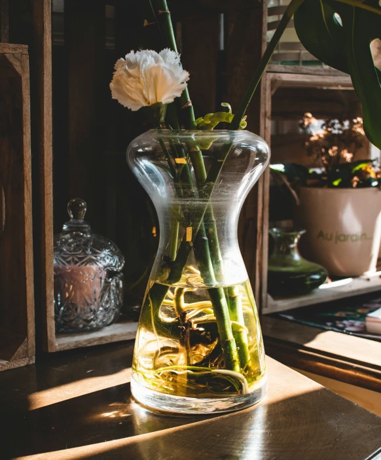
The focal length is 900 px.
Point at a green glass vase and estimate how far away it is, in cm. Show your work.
Position in the image: (291, 267)
Opposite edges: (277, 228), (302, 294)
Size in the image = sqrt((302 - 277)^2 + (294 - 228)^2) = 71 px
Physical size ≈ 9.1 cm
Depth = focal length * physical size / size in the image = 900 * 9.1 / 71 = 115.4 cm
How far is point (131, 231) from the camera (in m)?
1.099
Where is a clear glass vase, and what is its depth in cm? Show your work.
Position in the image: (198, 273)
Opposite edges: (198, 131), (199, 412)
Size in the image = sqrt((199 - 198)^2 + (412 - 131)^2) = 281 px
Physical size ≈ 25.9 cm
Depth = focal length * physical size / size in the image = 900 * 25.9 / 281 = 83.0 cm
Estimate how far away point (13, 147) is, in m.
0.931
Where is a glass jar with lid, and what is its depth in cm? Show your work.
Position in the image: (86, 275)
Opposite edges: (78, 198), (90, 330)
Size in the image = sqrt((90 - 78)^2 + (330 - 198)^2) = 133 px
Physical size ≈ 14.7 cm
Depth = focal length * physical size / size in the image = 900 * 14.7 / 133 = 99.5 cm
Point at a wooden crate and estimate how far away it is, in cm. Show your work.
Position in the image: (271, 88)
Opposite edges: (294, 67), (306, 304)
Size in the image = sqrt((306 - 294)^2 + (304 - 67)^2) = 237 px
Physical size ≈ 29.0 cm
Depth = focal length * physical size / size in the image = 900 * 29.0 / 237 = 110.1 cm
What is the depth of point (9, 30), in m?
0.937
